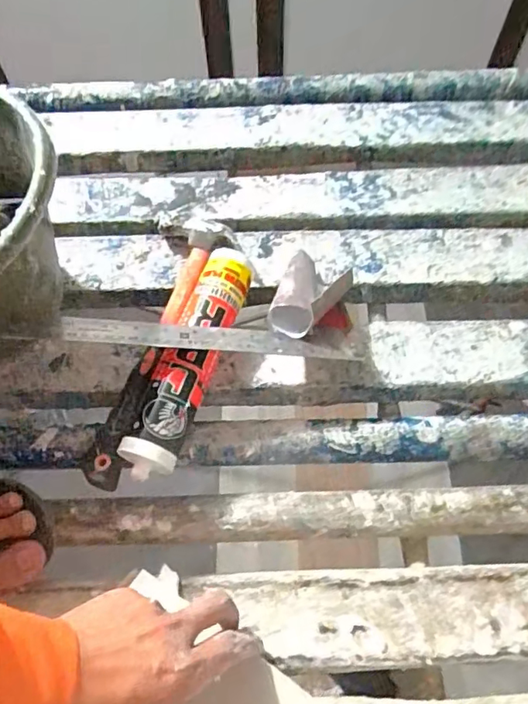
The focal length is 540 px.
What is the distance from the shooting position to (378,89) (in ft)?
2.226

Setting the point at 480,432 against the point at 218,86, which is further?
the point at 218,86

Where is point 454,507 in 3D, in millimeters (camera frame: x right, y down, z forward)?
(164, 134, 468)

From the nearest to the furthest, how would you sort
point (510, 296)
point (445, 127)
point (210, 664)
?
point (210, 664) → point (510, 296) → point (445, 127)

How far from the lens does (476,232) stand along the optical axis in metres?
0.581

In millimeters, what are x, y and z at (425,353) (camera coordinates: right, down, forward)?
(155, 1, 522)

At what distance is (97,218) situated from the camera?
61.3cm

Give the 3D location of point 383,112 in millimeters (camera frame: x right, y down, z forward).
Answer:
(145, -290, 656)

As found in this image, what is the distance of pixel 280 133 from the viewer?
25.50 inches

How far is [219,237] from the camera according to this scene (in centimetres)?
56.4

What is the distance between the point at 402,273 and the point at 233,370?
0.672ft

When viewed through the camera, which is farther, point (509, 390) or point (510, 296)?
point (510, 296)

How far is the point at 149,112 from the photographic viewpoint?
0.672 m

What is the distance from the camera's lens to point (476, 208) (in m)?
0.597

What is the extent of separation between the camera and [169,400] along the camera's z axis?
0.459 metres

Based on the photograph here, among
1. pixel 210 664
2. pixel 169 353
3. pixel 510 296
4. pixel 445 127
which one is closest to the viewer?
pixel 210 664

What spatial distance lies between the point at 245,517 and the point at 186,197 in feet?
1.191

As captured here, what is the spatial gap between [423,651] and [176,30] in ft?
3.682

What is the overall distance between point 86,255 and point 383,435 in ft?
1.196

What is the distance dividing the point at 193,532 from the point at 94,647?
151 millimetres

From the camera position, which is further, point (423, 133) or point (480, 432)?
point (423, 133)

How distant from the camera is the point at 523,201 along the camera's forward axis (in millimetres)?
596

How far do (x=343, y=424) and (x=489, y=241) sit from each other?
25.9 cm
